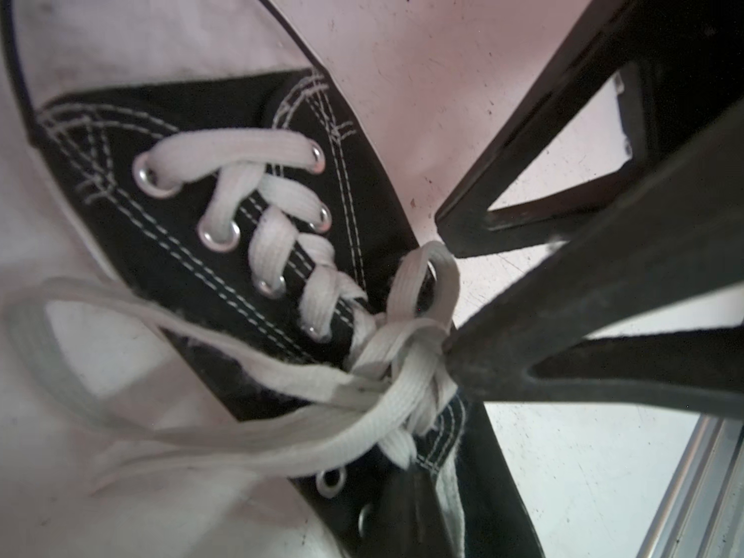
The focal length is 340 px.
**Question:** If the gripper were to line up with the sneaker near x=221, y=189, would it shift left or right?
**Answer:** The answer is left.

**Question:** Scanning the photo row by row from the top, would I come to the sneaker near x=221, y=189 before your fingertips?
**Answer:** Yes.

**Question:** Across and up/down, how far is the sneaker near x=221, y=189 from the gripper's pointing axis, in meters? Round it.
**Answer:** It's 0.05m left and 0.07m up in the gripper's frame.

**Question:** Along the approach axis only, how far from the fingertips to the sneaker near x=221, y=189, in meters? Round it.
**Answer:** Roughly 0.02m ahead of the tips.

